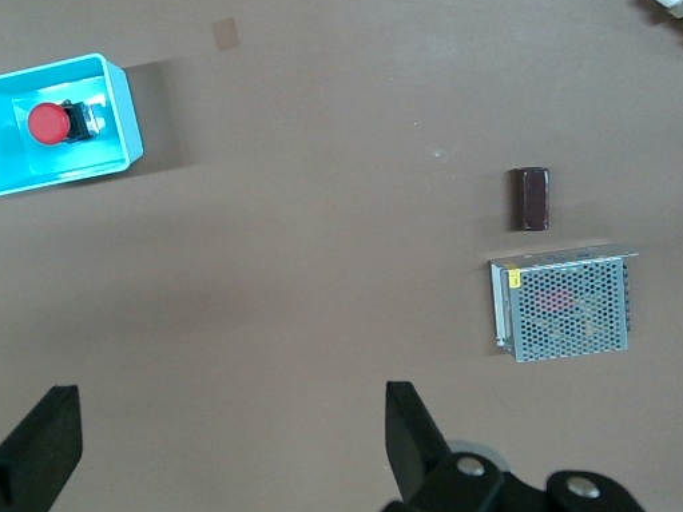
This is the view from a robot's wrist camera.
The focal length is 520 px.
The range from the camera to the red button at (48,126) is 482 mm.
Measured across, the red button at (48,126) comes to 38 mm.
